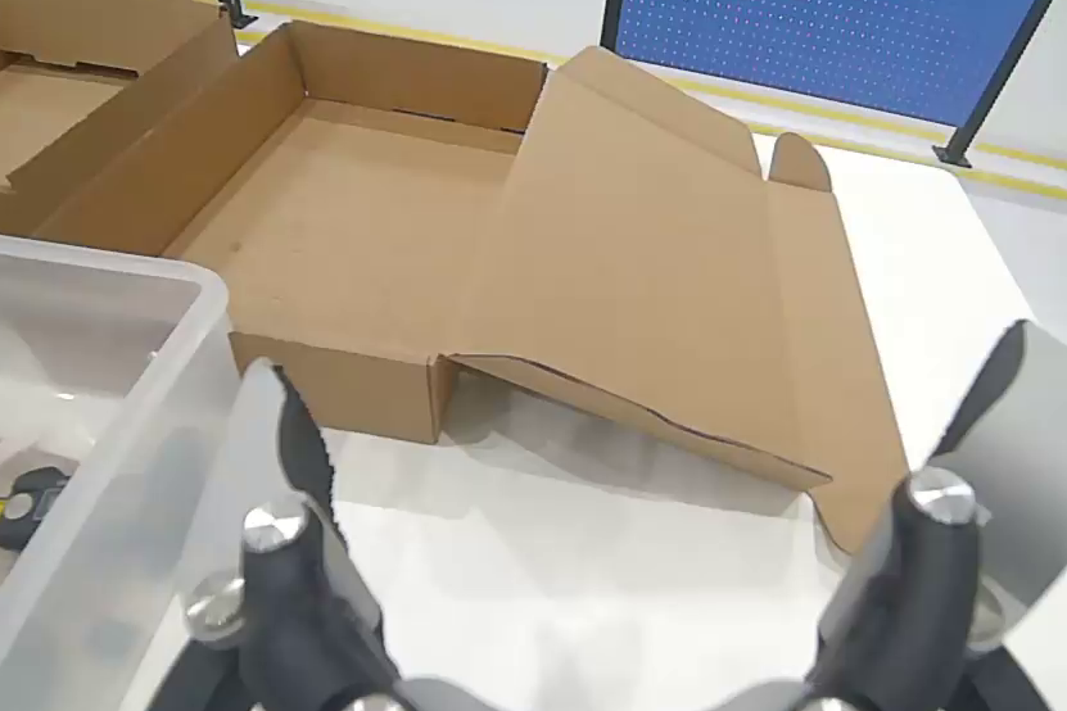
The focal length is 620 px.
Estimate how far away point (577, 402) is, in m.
0.278
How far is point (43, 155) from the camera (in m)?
0.330
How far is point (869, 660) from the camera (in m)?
0.066
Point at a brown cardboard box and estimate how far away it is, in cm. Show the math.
Pixel: (619, 261)
Edges: (120, 155), (870, 334)
Size in the image = √((870 − 120)² + (334 − 155)²) = 771 px
Real size ≈ 48.1 cm
Depth = focal length × real size ÷ size in the image = 620 × 48.1 ÷ 771 = 38.7 cm
